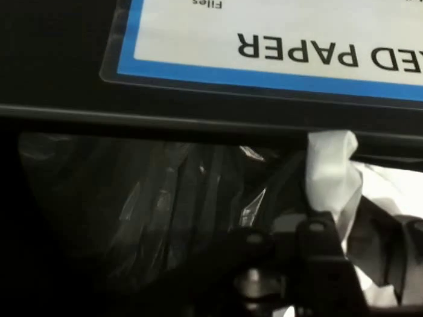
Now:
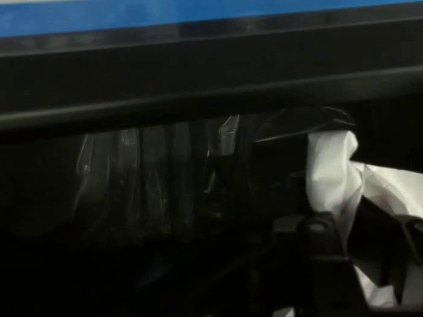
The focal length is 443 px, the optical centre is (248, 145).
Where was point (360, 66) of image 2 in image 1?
[342, 127]
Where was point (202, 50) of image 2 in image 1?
[246, 101]
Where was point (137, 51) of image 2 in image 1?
[208, 95]
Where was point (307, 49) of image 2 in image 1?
[310, 111]
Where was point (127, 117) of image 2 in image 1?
[194, 131]
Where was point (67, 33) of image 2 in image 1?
[171, 80]
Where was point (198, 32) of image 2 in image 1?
[245, 91]
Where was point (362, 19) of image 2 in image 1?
[348, 101]
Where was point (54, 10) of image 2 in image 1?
[165, 67]
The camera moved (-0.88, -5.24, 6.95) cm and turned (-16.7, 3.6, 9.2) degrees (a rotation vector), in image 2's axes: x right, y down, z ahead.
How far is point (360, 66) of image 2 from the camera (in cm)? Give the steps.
Same point in image 1: (342, 127)
Lens distortion: small
With the camera's turn undone = (342, 127) rotated by (16.7, -3.6, -9.2) degrees = (303, -20)
Disparity in y = -20 - 66 = -86 px
Pixels from centre = -20 - 145 = -165 px
Depth = (focal length * move down - pixels from centre * move ahead) / disparity = (443 * (-5.24) - (-165) * 6.95) / (-86) = (-2321.32 - (-1146.75)) / (-86) = -1174.57 / (-86) = 13.7 cm
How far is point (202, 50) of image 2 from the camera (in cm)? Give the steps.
Same point in image 1: (246, 101)
Lens distortion: small
With the camera's turn undone = (246, 101) rotated by (16.7, -3.6, -9.2) degrees = (198, -34)
Disparity in y = -34 - 50 = -84 px
Pixels from centre = -34 - 145 = -179 px
Depth = (focal length * move down - pixels from centre * move ahead) / disparity = (443 * (-5.24) - (-179) * 6.95) / (-84) = (-2321.32 - (-1244.05)) / (-84) = -1077.27 / (-84) = 12.8 cm
